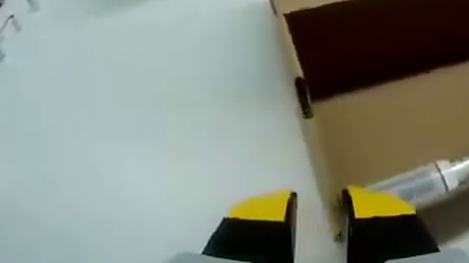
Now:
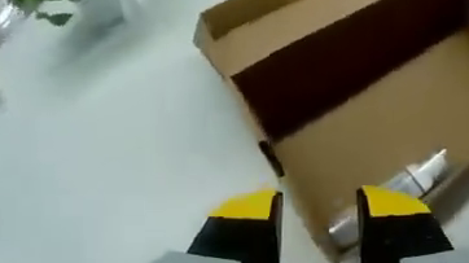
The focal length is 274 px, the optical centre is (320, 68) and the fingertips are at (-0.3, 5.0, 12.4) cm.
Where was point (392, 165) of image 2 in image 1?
[421, 157]
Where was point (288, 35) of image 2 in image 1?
out of view
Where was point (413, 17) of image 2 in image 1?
out of view
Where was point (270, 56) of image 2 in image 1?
[328, 5]
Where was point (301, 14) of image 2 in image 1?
out of view
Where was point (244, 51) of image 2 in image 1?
[300, 0]
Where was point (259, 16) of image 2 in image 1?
out of view
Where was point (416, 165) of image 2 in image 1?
[448, 163]
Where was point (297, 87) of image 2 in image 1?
[345, 50]
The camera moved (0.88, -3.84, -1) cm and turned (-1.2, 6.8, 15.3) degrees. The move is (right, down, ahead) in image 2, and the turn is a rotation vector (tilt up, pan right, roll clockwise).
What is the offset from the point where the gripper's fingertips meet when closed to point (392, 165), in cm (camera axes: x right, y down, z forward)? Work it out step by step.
In image 1: (421, 157)
Lens distortion: significant, but it mostly cancels in the depth
Without the rotation = (421, 157) rotated by (1.2, -6.8, -15.3) degrees = (403, 123)
Parallax in y = 123 − 165 = -42 px
Pixels from centre = 123 − 68 = 55 px
Depth = (focal length × move down − pixels from centre × move ahead) ÷ parallax = (274 × (-3.84) − 55 × (-1)) ÷ (-42) = (-1052.16 − (-55)) ÷ (-42) = -997.16 ÷ (-42) = 23.7 cm
Right of the camera ≈ 6.6 cm
Down from the camera ≈ 8.9 cm
From the fingertips = (right, down, depth) − fingertips = (6.6, 8.9, 23.7) − (-0.3, 5.0, 12.4) = (6.9, 3.9, 11.3) cm
Between the fingers? no
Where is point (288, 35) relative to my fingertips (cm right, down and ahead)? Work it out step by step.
In image 1: out of view, so can't triangulate
Depth ≈ 23.5 cm
Right of the camera = (x − centre x) × depth ÷ focal length = (288 − 320) × 23.5 ÷ 274 = -2.7 cm
Down from the camera = (y − centre y) × depth ÷ focal length = (35 − 68) × 23.5 ÷ 274 = -2.8 cm
From the fingertips = (right, down, depth) − fingertips = (-2.7, -2.8, 23.5) − (-0.3, 5.0, 12.4) = (-2.4, -7.8, 11.1) cm
Between the fingers? no
